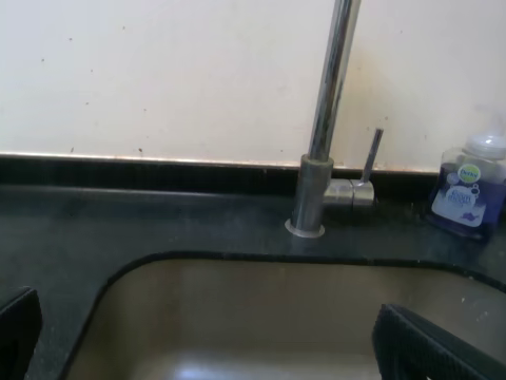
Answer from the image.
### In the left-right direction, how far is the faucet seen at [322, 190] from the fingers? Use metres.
right by 0.125

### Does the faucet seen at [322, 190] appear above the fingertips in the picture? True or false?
true

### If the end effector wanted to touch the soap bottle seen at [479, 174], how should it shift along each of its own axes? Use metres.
right by 0.318 / down by 0.100 / forward by 0.302

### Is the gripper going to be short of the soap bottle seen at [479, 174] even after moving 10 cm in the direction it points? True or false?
true

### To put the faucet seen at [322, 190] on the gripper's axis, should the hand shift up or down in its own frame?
down

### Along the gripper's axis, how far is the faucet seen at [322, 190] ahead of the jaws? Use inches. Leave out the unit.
10.8

